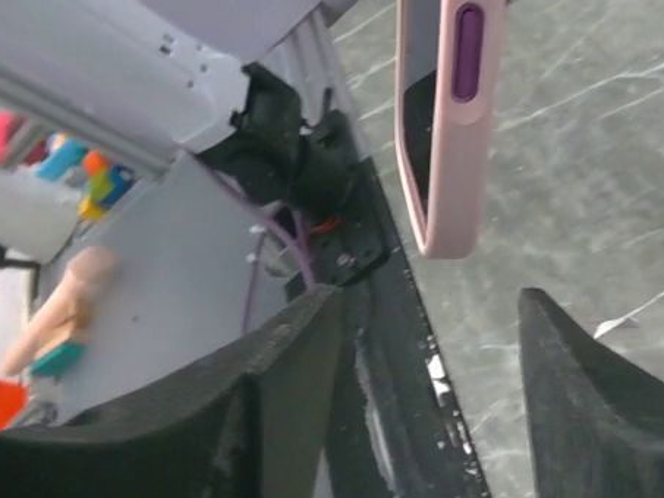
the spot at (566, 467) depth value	0.082 meters
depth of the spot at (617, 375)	0.086 meters
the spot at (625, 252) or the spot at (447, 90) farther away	The spot at (625, 252)
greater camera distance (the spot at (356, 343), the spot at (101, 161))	The spot at (101, 161)
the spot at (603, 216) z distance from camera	0.402 meters
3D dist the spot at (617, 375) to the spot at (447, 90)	0.062 meters
